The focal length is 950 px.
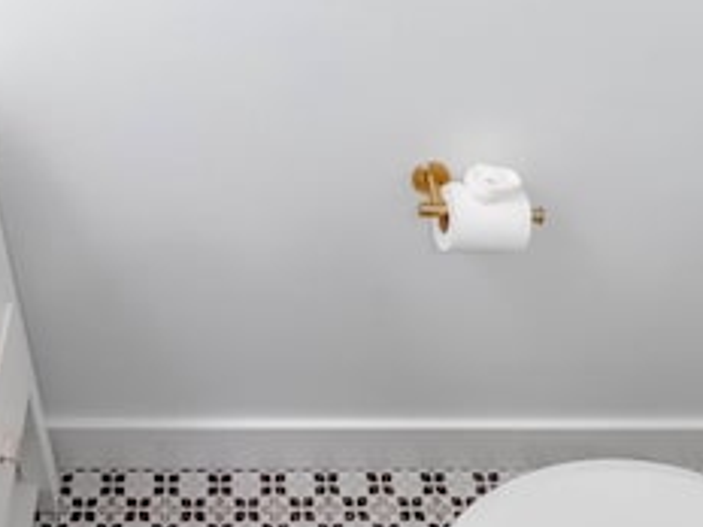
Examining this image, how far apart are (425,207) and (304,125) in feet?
0.63

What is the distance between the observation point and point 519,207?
127 centimetres

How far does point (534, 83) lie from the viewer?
1.24m

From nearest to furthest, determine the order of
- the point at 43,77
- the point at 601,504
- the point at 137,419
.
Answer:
the point at 43,77 → the point at 601,504 → the point at 137,419

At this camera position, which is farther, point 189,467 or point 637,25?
point 189,467

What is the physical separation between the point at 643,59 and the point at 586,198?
0.24 metres

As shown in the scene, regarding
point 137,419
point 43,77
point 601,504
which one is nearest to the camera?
point 43,77

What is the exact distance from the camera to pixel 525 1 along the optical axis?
1149 millimetres

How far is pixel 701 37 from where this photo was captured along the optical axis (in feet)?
4.00

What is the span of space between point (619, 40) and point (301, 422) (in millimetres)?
878

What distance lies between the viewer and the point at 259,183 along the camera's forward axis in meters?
1.31

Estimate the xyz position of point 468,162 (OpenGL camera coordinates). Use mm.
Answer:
(150, 140, -1318)

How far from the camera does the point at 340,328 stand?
5.10 feet

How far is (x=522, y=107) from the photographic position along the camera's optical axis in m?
1.27

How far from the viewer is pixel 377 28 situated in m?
1.15

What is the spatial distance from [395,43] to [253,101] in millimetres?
192

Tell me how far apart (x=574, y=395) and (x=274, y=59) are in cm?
90

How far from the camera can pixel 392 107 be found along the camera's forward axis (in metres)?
1.24

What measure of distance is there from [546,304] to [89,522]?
889 millimetres

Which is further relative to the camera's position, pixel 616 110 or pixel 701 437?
pixel 701 437

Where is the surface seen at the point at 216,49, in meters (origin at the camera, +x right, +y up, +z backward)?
(-0.17, 0.26, -1.14)

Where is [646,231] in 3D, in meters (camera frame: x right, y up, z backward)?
(0.42, 0.05, -1.47)
